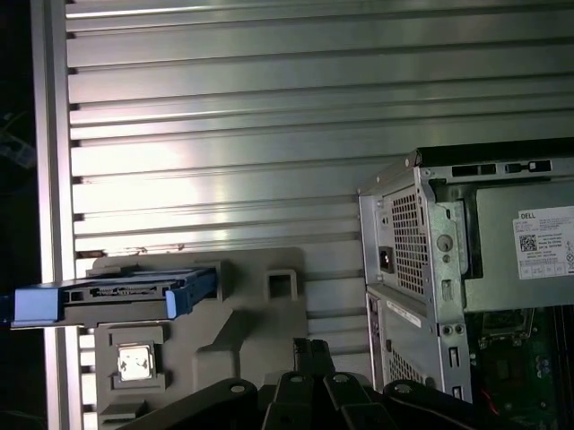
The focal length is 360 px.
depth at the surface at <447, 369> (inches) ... 7.8
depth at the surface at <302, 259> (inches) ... 14.5
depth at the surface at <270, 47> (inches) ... 15.1
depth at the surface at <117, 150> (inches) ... 14.9
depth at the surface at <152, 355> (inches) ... 13.7
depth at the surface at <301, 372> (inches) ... 4.6
